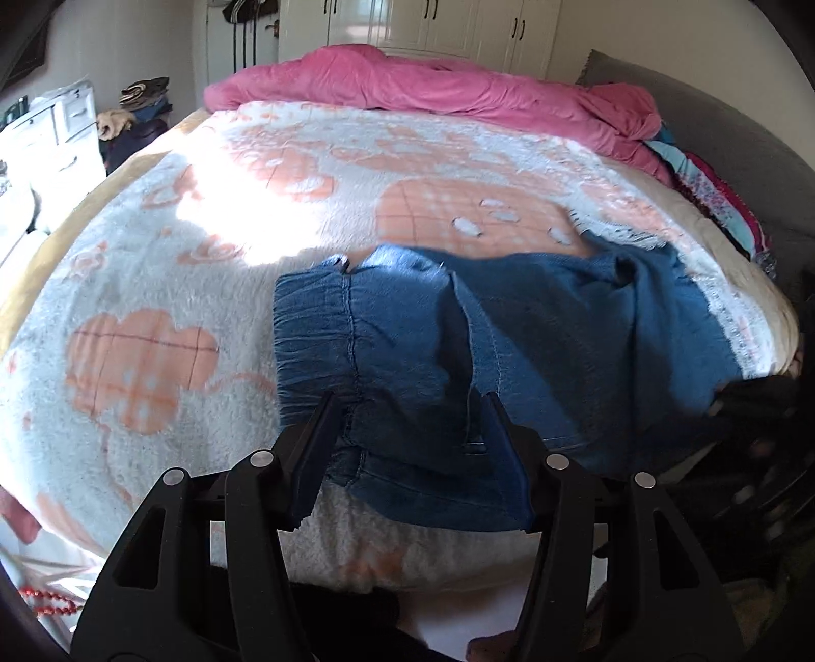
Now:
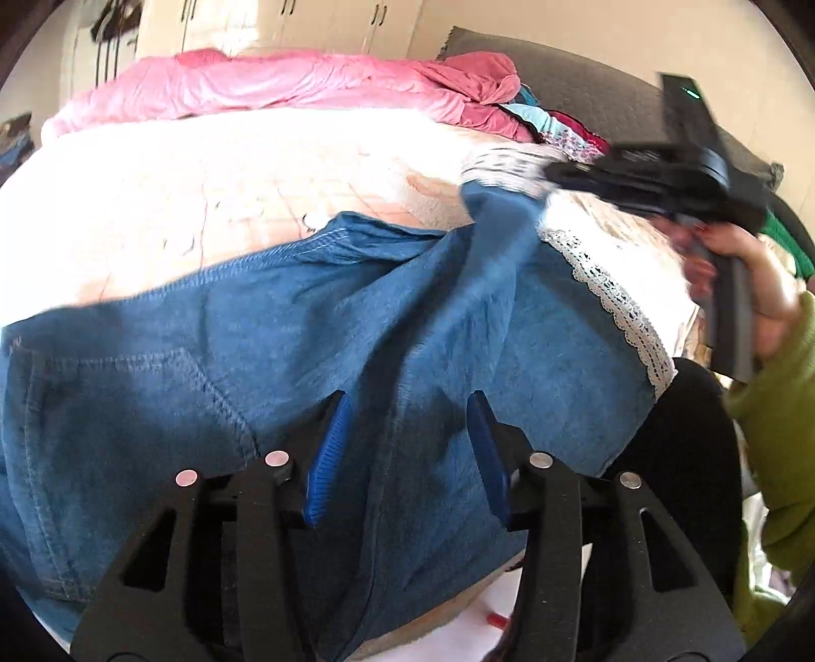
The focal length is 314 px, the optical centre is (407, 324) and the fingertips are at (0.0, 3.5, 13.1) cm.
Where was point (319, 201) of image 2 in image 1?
[554, 220]
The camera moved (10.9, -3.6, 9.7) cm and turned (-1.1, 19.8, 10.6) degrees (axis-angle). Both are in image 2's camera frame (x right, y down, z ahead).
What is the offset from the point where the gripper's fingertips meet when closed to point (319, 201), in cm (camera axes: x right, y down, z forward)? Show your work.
In image 1: (554, 220)
Lens distortion: too large to triangulate
Depth by eye ~ 26.6 cm
Right of the camera ~ -8.1 cm
Down from the camera ~ -11.3 cm
From the fingertips = (right, down, depth) - fingertips = (-8.1, -11.3, 26.6) - (0.0, 3.5, 13.1) = (-8.1, -14.8, 13.5) cm
Would the fingertips close on that exact spot? no
